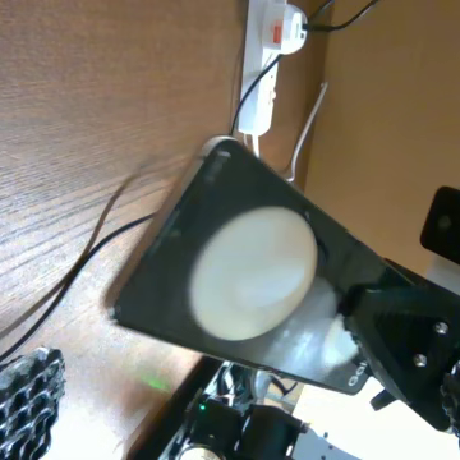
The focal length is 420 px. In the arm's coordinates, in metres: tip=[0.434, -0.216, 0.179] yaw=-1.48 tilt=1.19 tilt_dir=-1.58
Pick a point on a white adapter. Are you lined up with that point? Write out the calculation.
White adapter: pixel (276, 19)
Spot straight below the gripper: left of the picture
Error right in the picture: about 0.412 m
Error up in the picture: about 0.039 m
Picture right, in the arm's axes = (cos(yaw), sin(yaw)) = (cos(-1.48), sin(-1.48)) = (0.091, -0.996)
Picture up, in the arm's axes = (-sin(yaw), cos(yaw)) = (0.996, 0.091)
Move = error right * picture right + error up * picture up = 0.412 * (0.091, -0.996) + 0.039 * (0.996, 0.091) = (0.076, -0.407) m
New position = tip + move = (0.434, -0.216) + (0.076, -0.407) = (0.510, -0.623) m
Distance to move = sqrt(0.076^2 + (-0.407)^2) = 0.414 m
Lined up (within 0.02 m)? 0.414 >= 0.02, so no
